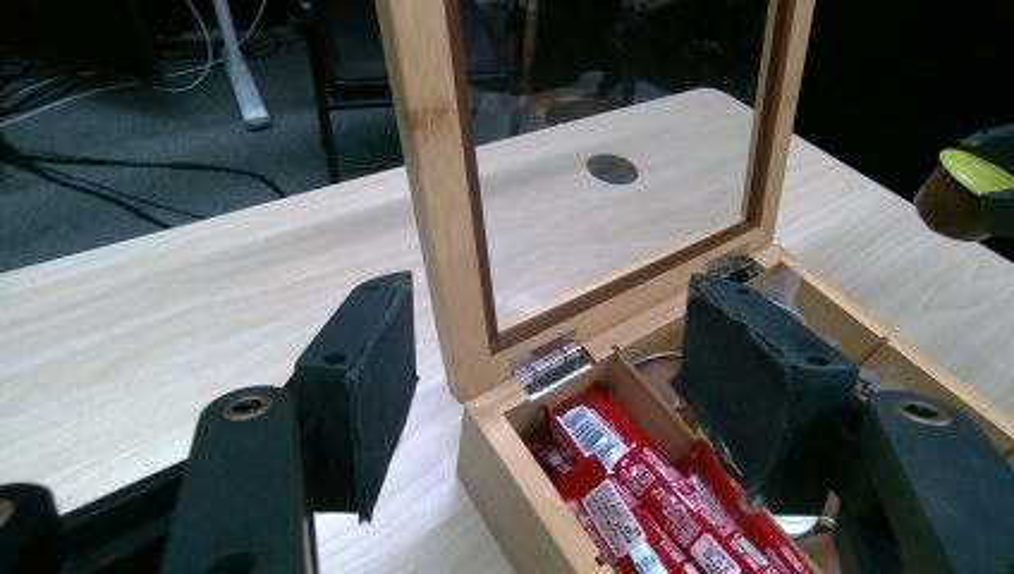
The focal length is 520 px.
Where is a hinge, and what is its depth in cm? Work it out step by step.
Position in the image: (546, 364)
Edges: (541, 345), (560, 384)
Size in pixels = √((560 − 541)² + (384 − 345)²) = 43 px
Real size ≈ 2.0 cm
Depth = focal length × real size ÷ size in pixels = 520 × 2.0 ÷ 43 = 24.2 cm
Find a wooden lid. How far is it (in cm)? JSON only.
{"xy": [484, 340], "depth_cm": 22.0}
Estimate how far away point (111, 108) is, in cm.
150.9
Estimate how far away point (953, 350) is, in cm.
38.2
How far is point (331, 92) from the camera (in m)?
1.029
